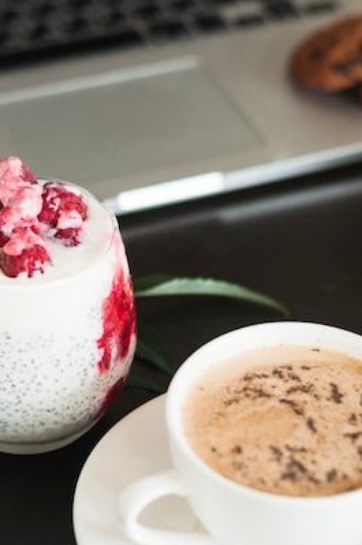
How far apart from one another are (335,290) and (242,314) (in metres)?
0.07

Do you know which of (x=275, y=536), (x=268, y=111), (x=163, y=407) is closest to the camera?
(x=275, y=536)

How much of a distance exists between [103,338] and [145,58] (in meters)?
0.42

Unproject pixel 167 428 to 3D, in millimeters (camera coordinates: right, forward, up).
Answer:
(-6, 557, -72)

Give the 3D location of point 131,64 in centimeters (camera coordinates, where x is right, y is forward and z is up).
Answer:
(-4, 94, 16)

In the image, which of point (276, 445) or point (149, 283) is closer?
point (276, 445)

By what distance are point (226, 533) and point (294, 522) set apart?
37 millimetres

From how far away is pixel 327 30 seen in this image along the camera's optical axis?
2.98ft

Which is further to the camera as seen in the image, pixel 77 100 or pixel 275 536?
pixel 77 100

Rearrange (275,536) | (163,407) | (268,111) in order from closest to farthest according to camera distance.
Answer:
(275,536) < (163,407) < (268,111)

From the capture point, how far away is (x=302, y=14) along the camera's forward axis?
1.00 metres

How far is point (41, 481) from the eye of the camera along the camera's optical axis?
2.04 feet

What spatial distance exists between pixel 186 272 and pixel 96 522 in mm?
258

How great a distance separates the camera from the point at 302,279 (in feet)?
2.52

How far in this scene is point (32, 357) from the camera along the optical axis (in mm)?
568

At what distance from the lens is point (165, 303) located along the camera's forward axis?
0.75m

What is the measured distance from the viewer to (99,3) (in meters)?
1.00

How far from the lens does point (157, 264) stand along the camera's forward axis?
2.57 ft

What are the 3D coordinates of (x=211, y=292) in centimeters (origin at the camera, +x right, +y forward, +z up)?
(2, 72, -1)

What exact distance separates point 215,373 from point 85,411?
2.9 inches

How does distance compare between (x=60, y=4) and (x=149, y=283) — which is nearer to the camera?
(x=149, y=283)

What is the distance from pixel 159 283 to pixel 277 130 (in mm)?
207

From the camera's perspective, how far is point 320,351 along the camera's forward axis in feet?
1.93
